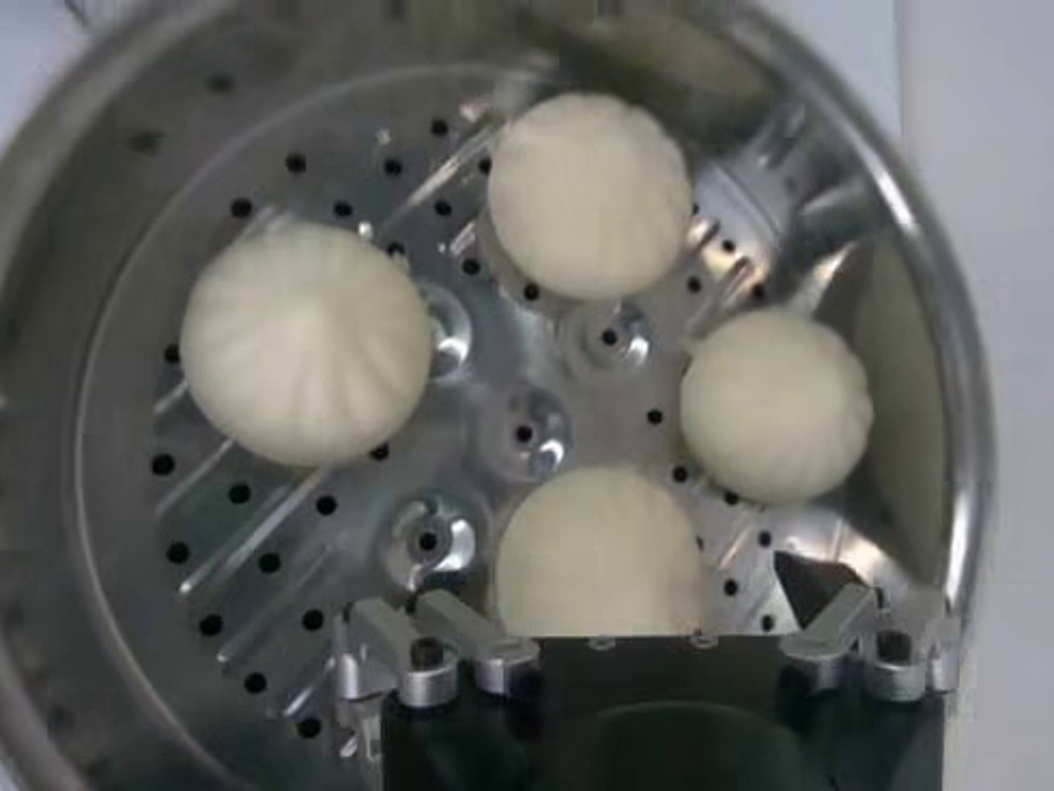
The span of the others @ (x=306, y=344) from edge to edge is 7 cm.
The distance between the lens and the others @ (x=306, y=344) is 20 cm.
